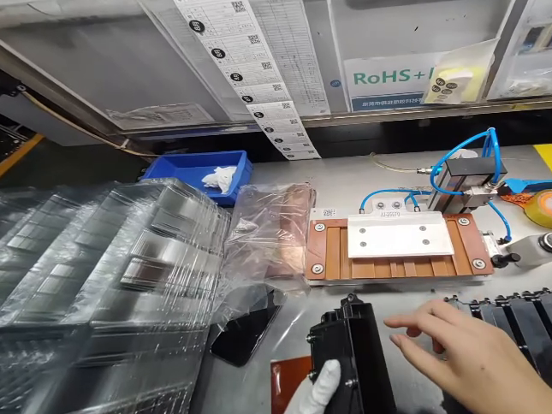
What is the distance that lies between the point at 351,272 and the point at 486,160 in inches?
12.79

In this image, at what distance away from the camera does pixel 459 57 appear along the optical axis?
0.33 m

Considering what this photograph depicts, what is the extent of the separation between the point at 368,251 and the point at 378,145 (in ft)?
4.93

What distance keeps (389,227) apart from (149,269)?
0.38 metres

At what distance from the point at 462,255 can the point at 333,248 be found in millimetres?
216

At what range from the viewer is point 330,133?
1649mm

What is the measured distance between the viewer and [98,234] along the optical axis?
1.746ft

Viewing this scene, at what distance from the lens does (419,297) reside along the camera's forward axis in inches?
20.04

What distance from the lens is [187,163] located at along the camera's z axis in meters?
0.83

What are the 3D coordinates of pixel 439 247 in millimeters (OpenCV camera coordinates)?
(258, 91, 402)

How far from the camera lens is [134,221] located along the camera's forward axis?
0.58m

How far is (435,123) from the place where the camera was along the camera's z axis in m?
1.47

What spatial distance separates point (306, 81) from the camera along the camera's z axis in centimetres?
45.1

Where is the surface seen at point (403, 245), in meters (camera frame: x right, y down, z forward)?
(0.205, 0.087, 0.423)

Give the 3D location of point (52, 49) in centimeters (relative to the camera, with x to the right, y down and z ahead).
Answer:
(-35.0, -34.1, 49.6)

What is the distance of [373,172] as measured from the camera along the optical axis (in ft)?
2.18

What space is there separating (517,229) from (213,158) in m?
0.76

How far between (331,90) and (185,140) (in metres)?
0.92
